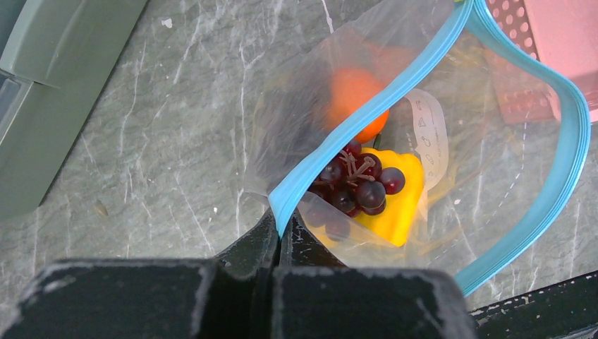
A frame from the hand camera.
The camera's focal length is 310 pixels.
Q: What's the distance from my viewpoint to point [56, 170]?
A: 13.4 in
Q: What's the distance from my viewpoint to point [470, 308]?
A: 14.5 in
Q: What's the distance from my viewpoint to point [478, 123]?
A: 14.2 in
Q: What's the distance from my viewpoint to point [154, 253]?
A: 14.0 in
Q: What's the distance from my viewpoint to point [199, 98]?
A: 13.8 in
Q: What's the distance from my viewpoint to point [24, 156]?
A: 10.9 in
